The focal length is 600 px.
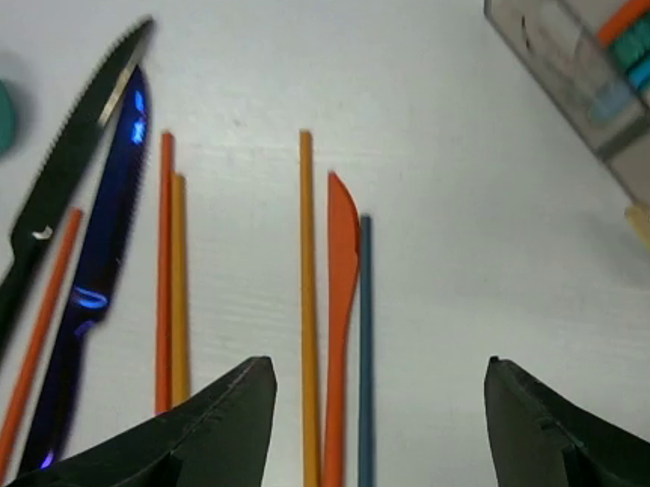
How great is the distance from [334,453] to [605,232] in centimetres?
14.7

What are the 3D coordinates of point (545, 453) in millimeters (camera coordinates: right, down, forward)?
(34, 33, 88)

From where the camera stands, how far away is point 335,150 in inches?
10.24

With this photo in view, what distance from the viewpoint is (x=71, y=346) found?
0.905ft

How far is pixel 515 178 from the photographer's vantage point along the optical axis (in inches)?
9.65

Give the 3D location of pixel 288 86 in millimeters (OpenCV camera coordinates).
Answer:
(-15, -68, 265)

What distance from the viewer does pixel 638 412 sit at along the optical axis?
230mm

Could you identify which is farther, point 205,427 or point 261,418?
point 261,418

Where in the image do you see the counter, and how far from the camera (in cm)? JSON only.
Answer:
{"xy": [427, 80], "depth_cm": 25.4}

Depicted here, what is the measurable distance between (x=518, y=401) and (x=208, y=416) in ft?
0.185

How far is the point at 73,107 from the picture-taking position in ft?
0.920

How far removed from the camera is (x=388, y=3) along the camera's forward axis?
0.259m

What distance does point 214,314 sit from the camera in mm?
266

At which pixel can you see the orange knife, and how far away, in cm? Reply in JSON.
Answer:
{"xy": [340, 261], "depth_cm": 25.6}

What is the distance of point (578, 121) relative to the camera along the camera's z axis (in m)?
0.231

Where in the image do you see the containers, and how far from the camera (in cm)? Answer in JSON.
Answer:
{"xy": [563, 42], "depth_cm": 19.9}

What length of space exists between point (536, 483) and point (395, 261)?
0.534 ft

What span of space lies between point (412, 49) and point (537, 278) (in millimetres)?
110

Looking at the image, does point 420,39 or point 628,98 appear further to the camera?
point 420,39

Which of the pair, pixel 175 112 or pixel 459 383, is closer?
pixel 459 383
